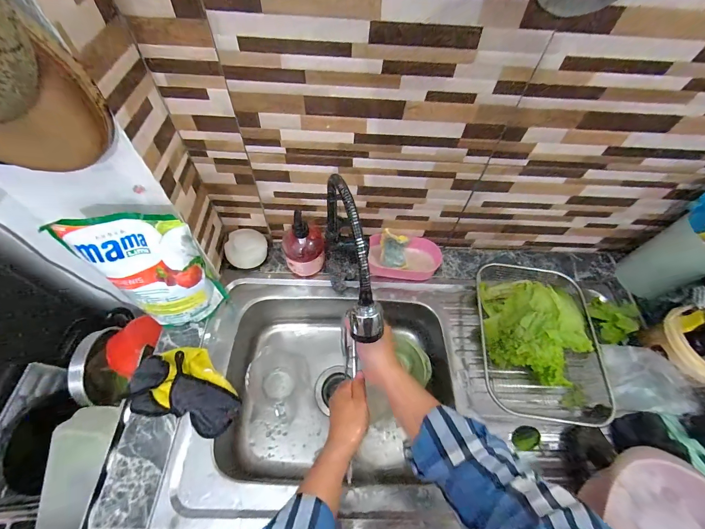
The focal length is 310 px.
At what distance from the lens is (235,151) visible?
0.504 metres

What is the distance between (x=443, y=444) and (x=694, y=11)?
0.563 meters

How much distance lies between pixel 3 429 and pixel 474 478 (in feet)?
3.315

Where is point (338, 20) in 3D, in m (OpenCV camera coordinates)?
(-0.016, -0.282, 0.355)

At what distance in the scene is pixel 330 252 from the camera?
641 millimetres

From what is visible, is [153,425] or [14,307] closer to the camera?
[153,425]

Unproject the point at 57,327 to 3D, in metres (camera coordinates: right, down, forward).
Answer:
(-0.816, 0.174, 0.848)

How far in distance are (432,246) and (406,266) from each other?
0.071 meters

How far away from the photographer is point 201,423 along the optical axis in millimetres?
508

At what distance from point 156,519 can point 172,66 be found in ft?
2.050

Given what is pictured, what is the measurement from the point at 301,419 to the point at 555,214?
668 millimetres

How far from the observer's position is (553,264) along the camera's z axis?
70.4cm

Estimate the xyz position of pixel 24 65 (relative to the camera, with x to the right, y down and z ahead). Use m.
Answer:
(-0.265, -0.161, 0.248)

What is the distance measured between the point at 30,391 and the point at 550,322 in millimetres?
1178

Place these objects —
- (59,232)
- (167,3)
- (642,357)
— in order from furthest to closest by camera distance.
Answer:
(642,357)
(59,232)
(167,3)

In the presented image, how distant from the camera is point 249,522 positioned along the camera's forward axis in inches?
17.46

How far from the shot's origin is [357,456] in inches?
20.63

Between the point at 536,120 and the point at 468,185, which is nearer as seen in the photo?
the point at 536,120

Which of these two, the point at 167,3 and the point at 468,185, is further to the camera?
the point at 468,185

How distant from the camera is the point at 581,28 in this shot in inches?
13.84

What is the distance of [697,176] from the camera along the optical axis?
20.24 inches

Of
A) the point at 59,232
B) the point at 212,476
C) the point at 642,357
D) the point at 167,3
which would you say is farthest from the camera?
the point at 642,357

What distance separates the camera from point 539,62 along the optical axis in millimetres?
383
